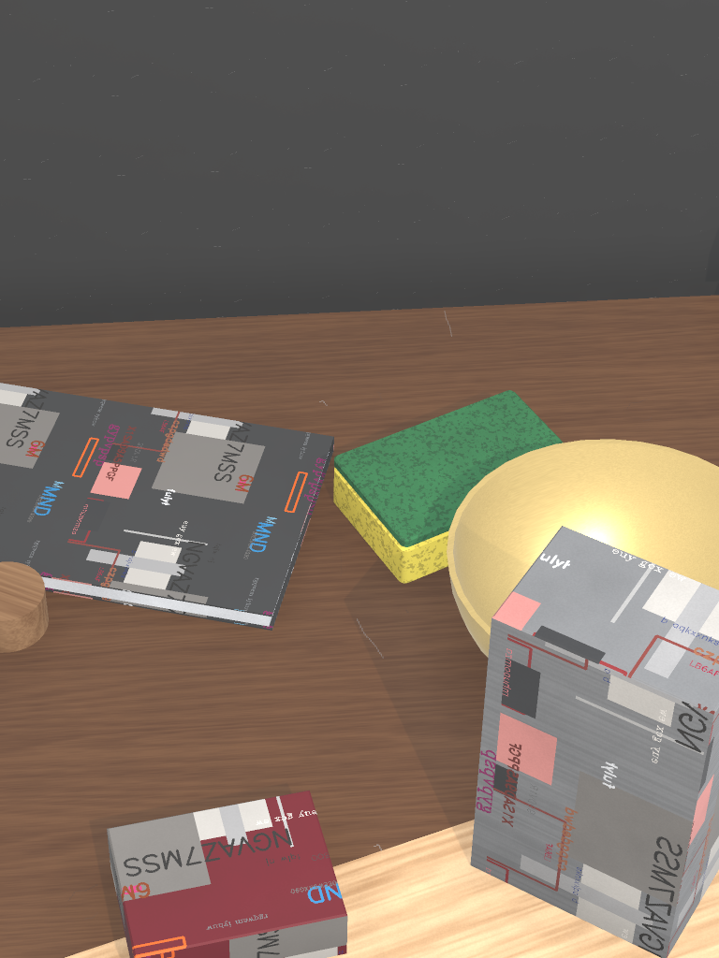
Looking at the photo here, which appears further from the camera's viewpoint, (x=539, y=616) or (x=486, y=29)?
(x=486, y=29)

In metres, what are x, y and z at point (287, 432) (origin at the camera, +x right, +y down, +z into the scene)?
(-0.038, -0.025, 1.146)

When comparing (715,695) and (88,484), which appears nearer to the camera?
(715,695)

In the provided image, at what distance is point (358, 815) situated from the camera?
974 millimetres

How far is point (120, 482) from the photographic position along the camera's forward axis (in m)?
1.115

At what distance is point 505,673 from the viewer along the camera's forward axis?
2.822 feet

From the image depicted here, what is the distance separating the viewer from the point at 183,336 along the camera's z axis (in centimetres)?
122.0

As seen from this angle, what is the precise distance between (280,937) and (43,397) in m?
0.380

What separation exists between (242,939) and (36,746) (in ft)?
0.532

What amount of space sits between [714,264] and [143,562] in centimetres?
40.9

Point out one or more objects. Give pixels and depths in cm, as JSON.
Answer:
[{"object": "sponge", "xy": [431, 478], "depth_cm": 109.0}]

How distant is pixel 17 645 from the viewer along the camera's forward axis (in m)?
1.040

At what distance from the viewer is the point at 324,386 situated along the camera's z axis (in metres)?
1.190

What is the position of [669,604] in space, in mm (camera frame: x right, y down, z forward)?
(122, 49, 850)

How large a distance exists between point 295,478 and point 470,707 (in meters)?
0.169

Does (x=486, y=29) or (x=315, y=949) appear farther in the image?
(x=486, y=29)

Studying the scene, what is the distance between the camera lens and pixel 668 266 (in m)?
1.269

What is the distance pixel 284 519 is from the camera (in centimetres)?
109.7
